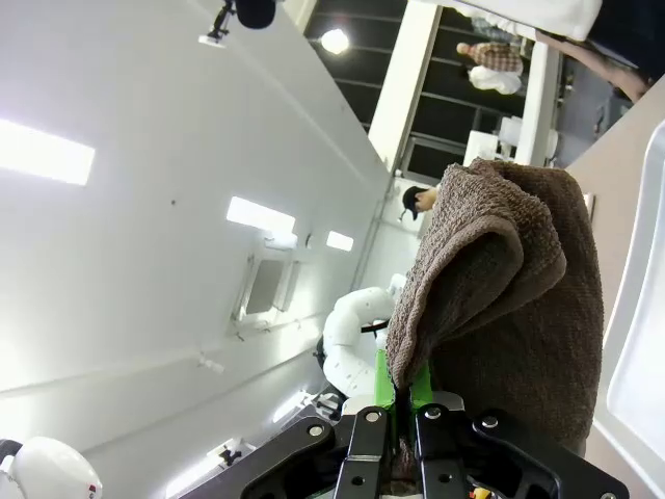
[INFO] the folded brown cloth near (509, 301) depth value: 11.1 centimetres
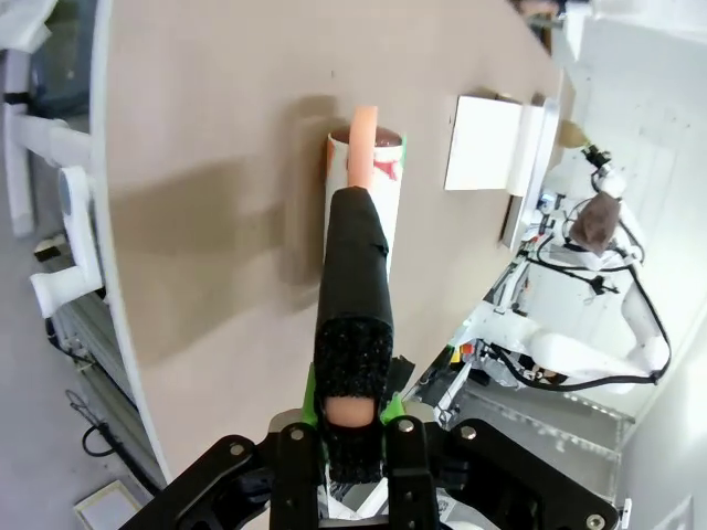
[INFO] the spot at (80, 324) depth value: 54.0 centimetres
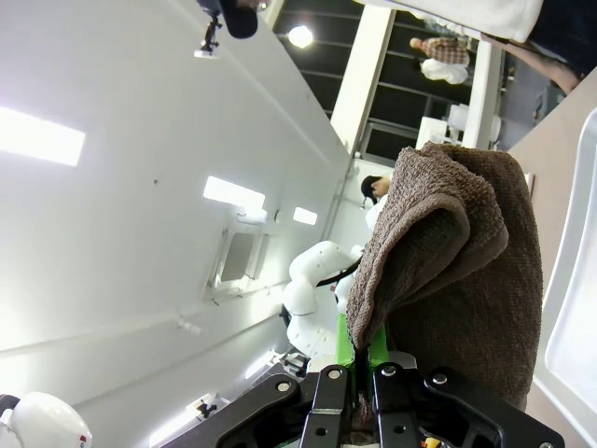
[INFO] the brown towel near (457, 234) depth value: 10.2 centimetres
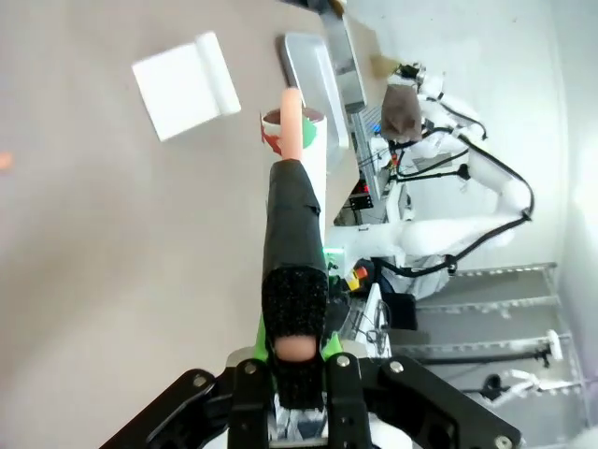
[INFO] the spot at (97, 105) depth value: 28.7 centimetres
